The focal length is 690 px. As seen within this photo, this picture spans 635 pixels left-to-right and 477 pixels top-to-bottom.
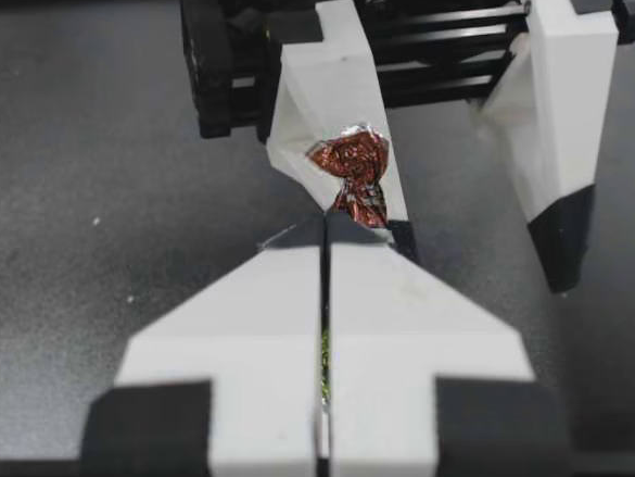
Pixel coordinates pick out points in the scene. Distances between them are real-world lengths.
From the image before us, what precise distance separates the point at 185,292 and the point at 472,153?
0.194 metres

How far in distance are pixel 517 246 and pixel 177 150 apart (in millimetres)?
215

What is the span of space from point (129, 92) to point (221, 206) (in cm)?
12.0

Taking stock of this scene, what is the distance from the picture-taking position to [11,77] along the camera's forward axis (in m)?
0.482

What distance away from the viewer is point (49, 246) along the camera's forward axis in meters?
0.402

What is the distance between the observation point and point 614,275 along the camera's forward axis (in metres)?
0.378

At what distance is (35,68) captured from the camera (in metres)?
0.486

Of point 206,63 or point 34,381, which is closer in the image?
point 206,63

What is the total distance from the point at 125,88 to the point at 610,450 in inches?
14.45

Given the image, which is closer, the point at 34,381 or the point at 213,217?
the point at 34,381

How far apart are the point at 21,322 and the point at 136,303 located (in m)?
0.063

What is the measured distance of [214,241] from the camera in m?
0.400

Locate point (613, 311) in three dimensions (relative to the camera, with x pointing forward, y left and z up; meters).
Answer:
(0.366, -0.157, -0.039)

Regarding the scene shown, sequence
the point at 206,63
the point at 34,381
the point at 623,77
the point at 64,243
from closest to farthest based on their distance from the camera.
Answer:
the point at 206,63 → the point at 34,381 → the point at 64,243 → the point at 623,77

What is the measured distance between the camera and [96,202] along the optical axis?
16.46 inches

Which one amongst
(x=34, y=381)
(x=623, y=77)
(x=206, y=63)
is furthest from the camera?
(x=623, y=77)

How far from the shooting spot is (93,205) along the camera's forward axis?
0.417m

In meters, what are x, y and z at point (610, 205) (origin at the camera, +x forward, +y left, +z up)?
(0.404, -0.172, 0.019)

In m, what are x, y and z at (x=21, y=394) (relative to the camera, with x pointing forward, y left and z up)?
(0.353, 0.152, -0.080)

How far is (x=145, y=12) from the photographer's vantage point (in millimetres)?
517

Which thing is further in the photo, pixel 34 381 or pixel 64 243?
pixel 64 243

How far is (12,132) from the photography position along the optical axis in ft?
1.484

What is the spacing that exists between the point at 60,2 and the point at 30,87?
9.4cm
